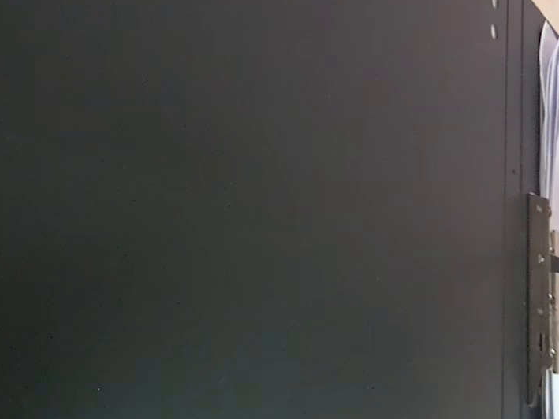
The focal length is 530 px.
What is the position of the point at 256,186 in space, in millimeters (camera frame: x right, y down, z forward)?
(-5, -5, 132)

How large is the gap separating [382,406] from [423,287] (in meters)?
0.042

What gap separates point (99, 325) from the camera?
0.343 feet

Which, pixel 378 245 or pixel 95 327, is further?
pixel 378 245

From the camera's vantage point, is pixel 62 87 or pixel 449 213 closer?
pixel 62 87

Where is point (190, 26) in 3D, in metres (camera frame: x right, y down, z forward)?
(-0.019, -0.038, 0.121)

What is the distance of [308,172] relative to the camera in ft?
0.478

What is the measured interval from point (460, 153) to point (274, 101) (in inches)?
4.07

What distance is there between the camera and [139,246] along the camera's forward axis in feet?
0.362

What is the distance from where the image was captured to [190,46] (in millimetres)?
121

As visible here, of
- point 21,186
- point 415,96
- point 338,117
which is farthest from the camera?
point 415,96

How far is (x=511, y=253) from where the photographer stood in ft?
0.789

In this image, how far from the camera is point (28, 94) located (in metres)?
0.098

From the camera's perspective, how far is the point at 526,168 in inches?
10.27

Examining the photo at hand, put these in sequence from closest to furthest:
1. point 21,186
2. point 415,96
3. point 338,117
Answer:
point 21,186 → point 338,117 → point 415,96

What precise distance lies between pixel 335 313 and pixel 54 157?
8.4 cm

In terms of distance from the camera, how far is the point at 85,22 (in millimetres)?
105

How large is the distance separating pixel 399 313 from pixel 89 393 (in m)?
0.102

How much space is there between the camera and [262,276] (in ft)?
0.435

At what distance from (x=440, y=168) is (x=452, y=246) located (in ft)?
0.096

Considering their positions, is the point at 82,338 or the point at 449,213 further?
the point at 449,213

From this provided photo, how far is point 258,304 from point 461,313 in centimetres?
10.7

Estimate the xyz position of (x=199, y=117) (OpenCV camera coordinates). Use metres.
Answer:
(-0.017, -0.019, 0.122)
